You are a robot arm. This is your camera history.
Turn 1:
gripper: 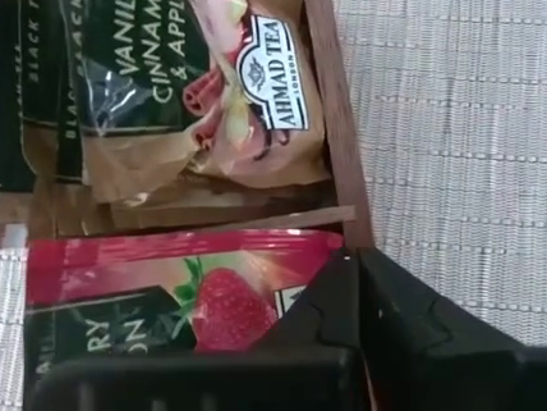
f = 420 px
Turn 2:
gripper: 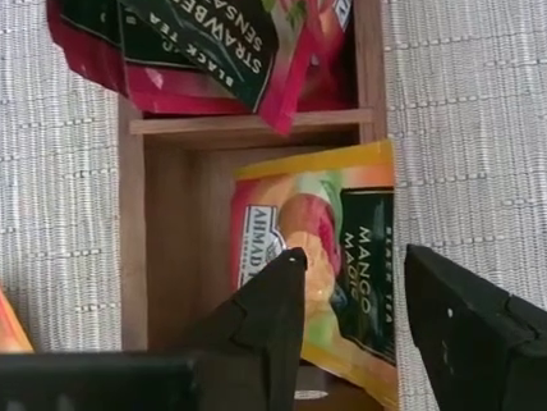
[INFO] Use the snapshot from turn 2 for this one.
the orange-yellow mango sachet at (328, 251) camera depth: 4 inches
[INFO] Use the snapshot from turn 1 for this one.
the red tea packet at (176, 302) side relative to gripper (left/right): left
